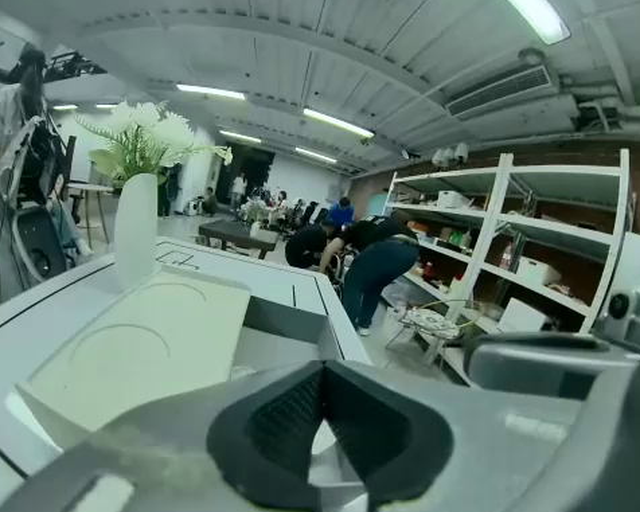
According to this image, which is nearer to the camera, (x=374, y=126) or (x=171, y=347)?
(x=171, y=347)

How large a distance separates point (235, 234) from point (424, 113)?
9.346 feet

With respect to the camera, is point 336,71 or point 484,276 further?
point 336,71

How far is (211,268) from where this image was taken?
478 millimetres

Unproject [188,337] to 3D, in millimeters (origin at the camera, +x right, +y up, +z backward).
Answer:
(-115, -73, -153)

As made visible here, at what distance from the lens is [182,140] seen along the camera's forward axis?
0.242 metres

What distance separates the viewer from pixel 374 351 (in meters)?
1.580

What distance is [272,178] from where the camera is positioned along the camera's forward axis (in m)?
4.469

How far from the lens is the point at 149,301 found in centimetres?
17.4

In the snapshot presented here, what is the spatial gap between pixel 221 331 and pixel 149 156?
0.274 metres

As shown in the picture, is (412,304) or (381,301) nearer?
(412,304)

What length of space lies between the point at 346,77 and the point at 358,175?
2504 mm

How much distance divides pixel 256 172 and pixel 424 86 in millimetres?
3825

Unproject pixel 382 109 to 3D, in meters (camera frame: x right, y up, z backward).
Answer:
(0.938, 2.181, -2.575)

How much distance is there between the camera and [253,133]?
4256mm

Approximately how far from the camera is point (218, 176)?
14.491 feet

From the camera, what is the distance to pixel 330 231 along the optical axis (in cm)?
261.8

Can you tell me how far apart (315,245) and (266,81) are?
2787 millimetres

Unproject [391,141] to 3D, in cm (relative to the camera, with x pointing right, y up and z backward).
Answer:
(138.4, 219.0, -348.3)

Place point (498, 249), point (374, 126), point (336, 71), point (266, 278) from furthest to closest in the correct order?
1. point (374, 126)
2. point (336, 71)
3. point (498, 249)
4. point (266, 278)

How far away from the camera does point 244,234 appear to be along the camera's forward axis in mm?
1476

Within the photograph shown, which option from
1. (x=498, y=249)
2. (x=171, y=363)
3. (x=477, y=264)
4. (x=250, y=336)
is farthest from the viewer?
(x=498, y=249)

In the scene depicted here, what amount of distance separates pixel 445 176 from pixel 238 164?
14.169ft
